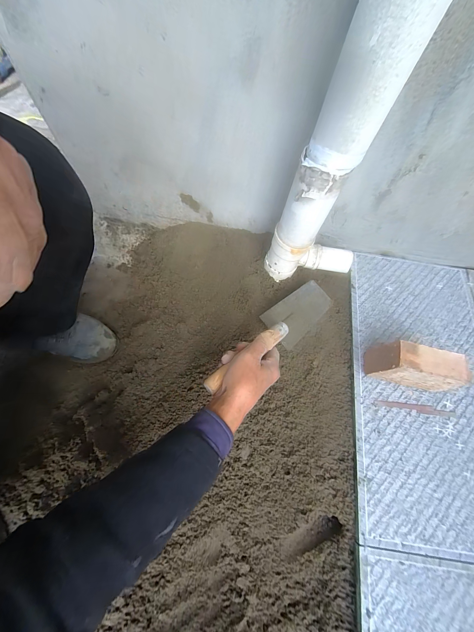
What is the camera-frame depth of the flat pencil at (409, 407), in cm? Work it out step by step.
Edges: (374, 401), (455, 415)
Physical size parallel to the image plane ≈ 15.9 cm
Size in the image = √((455 - 374)² + (415 - 401)²) = 82 px
Focal length ≈ 250 px
Distance from the camera = focal length × physical size / size in the image = 250 × 15.9 / 82 = 48.5 cm
